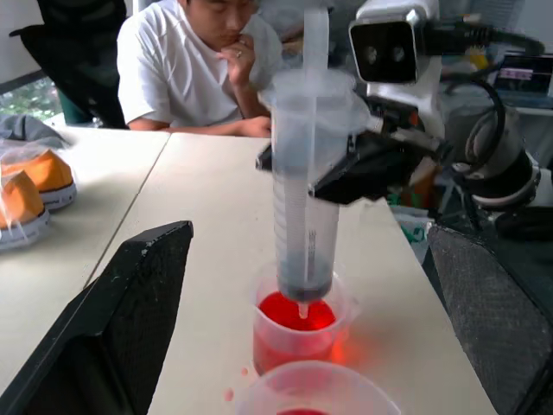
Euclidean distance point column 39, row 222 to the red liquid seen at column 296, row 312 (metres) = 0.310
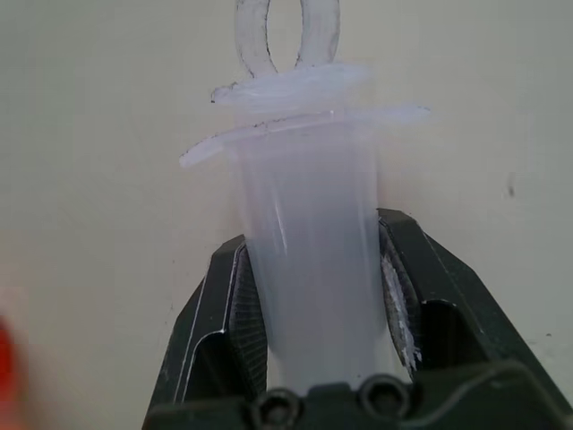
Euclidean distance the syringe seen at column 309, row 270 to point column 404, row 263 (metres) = 0.021
